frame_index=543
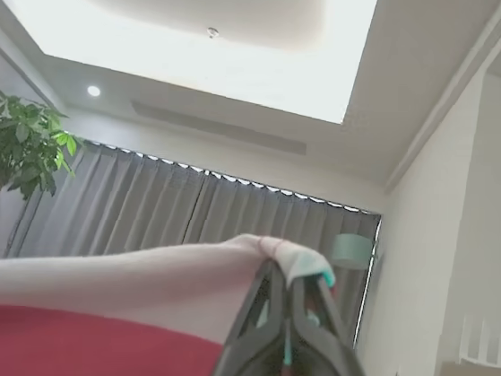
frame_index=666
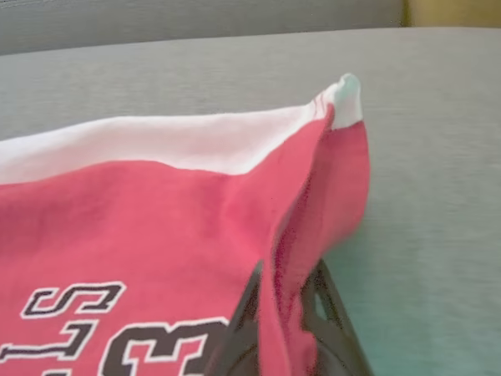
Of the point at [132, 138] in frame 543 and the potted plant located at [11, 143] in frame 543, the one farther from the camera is the point at [132, 138] in frame 543.
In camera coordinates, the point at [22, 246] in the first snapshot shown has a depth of 374cm.
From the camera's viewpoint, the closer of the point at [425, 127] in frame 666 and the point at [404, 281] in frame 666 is the point at [404, 281] in frame 666.
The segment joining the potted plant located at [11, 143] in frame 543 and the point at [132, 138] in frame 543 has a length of 113cm.
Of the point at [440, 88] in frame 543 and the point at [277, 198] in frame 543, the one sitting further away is the point at [277, 198] in frame 543.
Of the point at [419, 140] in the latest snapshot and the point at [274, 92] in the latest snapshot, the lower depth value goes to the point at [419, 140] in the latest snapshot.
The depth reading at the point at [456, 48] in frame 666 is 26cm.
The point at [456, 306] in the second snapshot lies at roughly 14cm from the camera.
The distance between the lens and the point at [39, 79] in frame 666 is 27cm.
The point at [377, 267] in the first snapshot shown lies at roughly 326cm from the camera.
